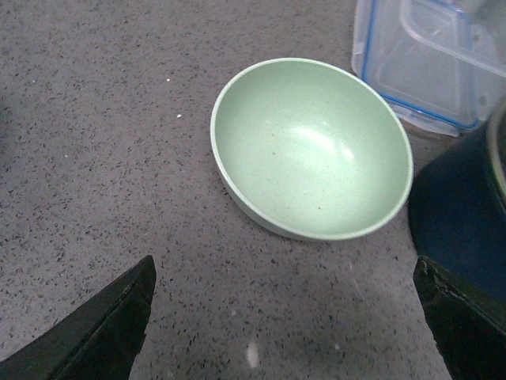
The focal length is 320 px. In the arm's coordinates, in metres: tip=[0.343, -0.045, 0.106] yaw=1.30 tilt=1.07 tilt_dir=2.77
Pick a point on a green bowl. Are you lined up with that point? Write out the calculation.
Green bowl: pixel (312, 151)
Going straight down, the gripper lands at: (229, 321)
Error right in the picture ≈ 0.060 m
Error up in the picture ≈ 0.132 m
Picture right, in the arm's axes = (cos(yaw), sin(yaw)) = (cos(1.30), sin(1.30)) = (0.267, 0.964)
Picture up, in the arm's axes = (-sin(yaw), cos(yaw)) = (-0.964, 0.267)
Move = error right × picture right + error up × picture up = 0.060 × (0.267, 0.964) + 0.132 × (-0.964, 0.267) = (-0.111, 0.093) m
Target = tip + move = (0.343, -0.045) + (-0.111, 0.093) = (0.232, 0.048) m
Length of the move = √((-0.111)² + 0.093²) = 0.145 m
Lined up (within 0.02 m)? 0.145 ≥ 0.02, so no
